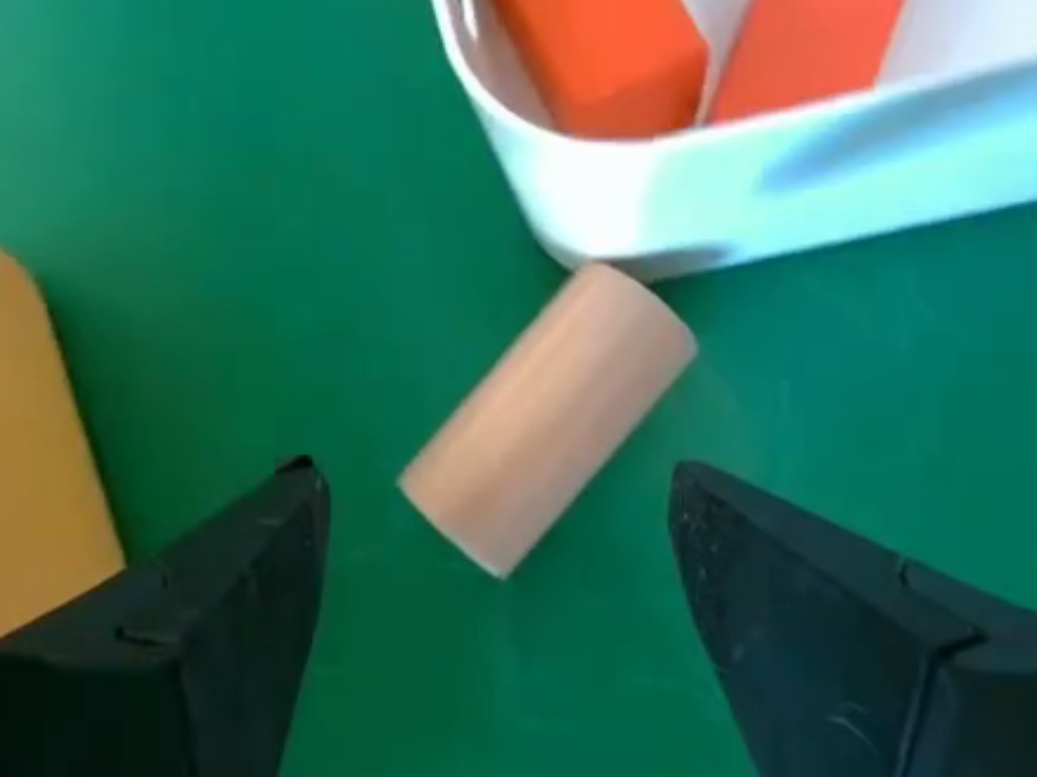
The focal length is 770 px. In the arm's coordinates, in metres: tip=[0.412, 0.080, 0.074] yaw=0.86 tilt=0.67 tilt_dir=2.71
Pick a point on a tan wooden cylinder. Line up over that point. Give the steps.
Tan wooden cylinder: pixel (548, 418)
Where the gripper would land: (542, 525)
Error right in the image ≈ 0.004 m
Error up in the image ≈ 0.022 m
Image right, in the arm's axes = (cos(yaw), sin(yaw)) = (cos(0.86), sin(0.86)) = (0.652, 0.758)
Image up, in the arm's axes = (-sin(yaw), cos(yaw)) = (-0.758, 0.652)
Move = error right × image right + error up × image up = 0.004 × (0.652, 0.758) + 0.022 × (-0.758, 0.652) = (-0.014, 0.017) m
Goal = tip + move = (0.412, 0.080) + (-0.014, 0.017) = (0.398, 0.097) m
Length of the move = √((-0.014)² + 0.017²) = 0.022 m
Already lined up (within 0.02 m)? 0.022 ≥ 0.02, so no
